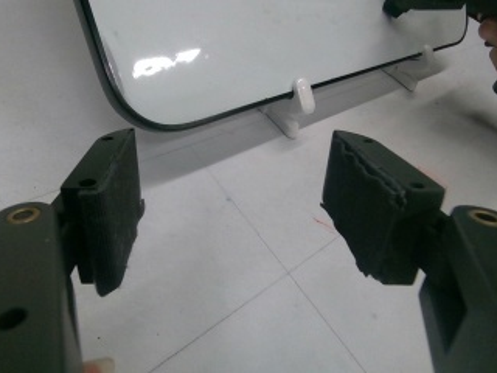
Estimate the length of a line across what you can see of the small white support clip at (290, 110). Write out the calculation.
Physical size ≈ 3.3 cm
Endpoints: (276, 125), (311, 90)
Size in the image = √((311 − 276)² + (125 − 90)²) = 49 px
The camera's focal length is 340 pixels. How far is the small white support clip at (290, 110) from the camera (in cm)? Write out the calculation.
Depth = focal length × physical size ÷ size in the image = 340 × 3.3 ÷ 49 = 22.9 cm
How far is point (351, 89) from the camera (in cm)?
29.1
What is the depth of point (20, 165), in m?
0.167
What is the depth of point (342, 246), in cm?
18.8
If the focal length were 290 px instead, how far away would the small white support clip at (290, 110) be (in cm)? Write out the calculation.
Depth = focal length × physical size ÷ size in the image = 290 × 3.3 ÷ 49 = 19.5 cm
